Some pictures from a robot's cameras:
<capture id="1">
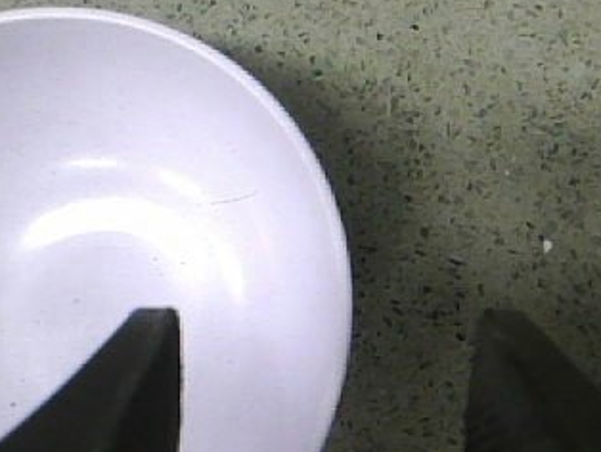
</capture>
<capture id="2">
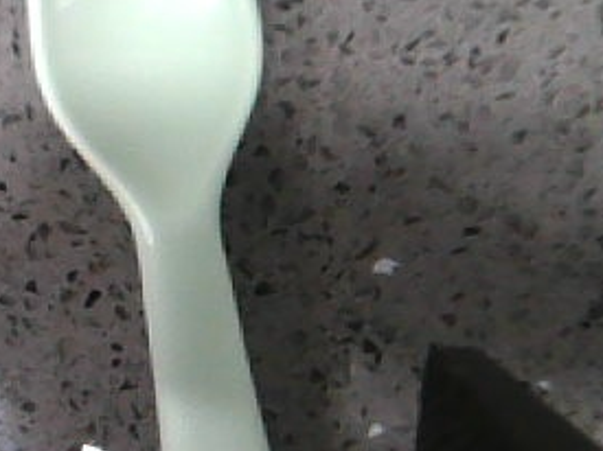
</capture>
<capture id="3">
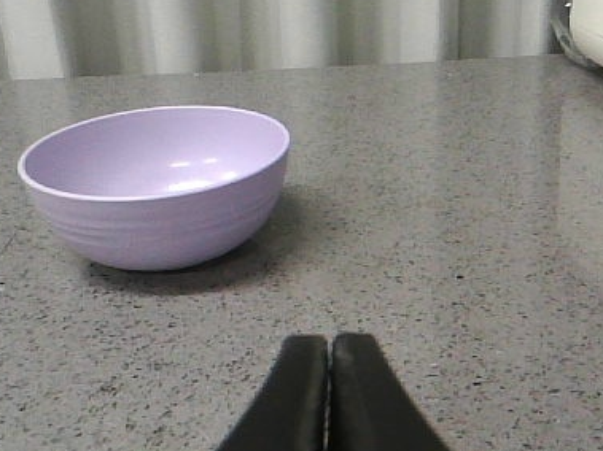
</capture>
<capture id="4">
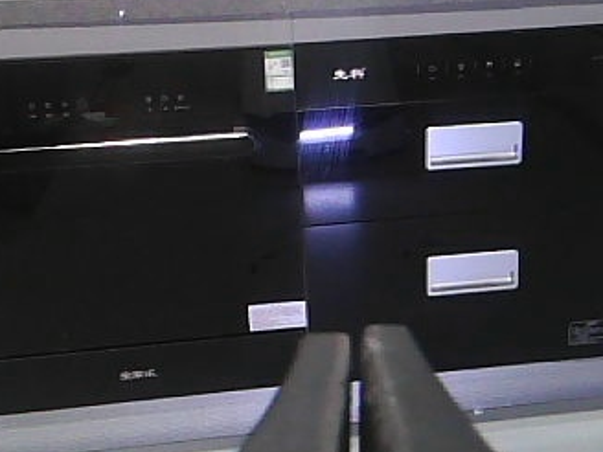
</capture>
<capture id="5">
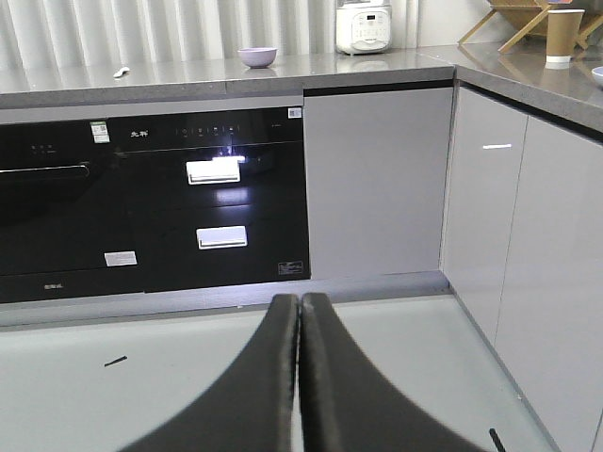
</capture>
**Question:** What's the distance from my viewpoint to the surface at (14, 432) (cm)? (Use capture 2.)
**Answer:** Approximately 16.7 centimetres.

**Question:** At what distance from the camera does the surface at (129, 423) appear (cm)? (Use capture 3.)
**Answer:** Approximately 29.8 centimetres.

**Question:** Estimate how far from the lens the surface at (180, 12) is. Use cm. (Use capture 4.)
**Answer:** Approximately 135.8 centimetres.

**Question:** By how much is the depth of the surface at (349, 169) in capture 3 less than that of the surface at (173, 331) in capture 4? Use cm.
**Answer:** 105.9 centimetres.

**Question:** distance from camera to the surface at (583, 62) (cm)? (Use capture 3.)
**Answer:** Approximately 69.7 centimetres.

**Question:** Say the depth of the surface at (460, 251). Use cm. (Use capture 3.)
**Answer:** Approximately 40.2 centimetres.

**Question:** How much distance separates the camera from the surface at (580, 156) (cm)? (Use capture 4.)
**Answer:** Approximately 151.2 centimetres.

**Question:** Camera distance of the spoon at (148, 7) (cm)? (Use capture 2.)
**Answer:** Approximately 15.3 centimetres.

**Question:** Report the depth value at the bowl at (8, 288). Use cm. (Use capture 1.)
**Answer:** Approximately 24.9 centimetres.

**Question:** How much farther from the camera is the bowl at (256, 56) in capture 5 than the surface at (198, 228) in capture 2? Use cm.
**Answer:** 138.1 centimetres.

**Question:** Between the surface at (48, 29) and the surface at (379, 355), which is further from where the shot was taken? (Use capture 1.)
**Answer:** The surface at (379, 355).

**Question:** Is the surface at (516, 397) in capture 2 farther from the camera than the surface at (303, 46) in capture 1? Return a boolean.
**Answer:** False

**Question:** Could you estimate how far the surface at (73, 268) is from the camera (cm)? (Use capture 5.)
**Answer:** Approximately 158.6 centimetres.

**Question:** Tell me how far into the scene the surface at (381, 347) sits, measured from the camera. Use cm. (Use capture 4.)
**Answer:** Approximately 11.3 centimetres.

